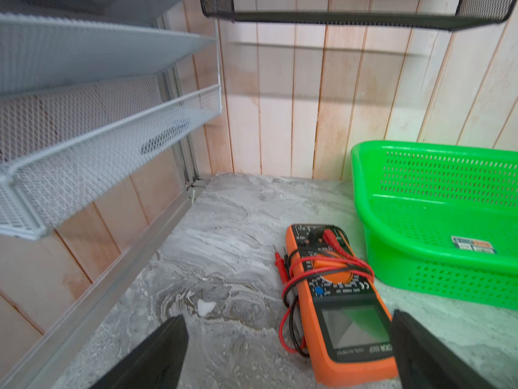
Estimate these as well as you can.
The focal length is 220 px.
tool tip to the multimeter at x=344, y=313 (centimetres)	11.9
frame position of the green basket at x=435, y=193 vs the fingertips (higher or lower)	higher
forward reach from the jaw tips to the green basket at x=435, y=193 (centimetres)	29.6
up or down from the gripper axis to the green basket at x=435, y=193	down
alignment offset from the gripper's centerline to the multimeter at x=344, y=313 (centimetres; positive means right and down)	+5.0, +8.4
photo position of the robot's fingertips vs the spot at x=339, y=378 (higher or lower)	higher
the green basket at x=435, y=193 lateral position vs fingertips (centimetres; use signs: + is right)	+26.8
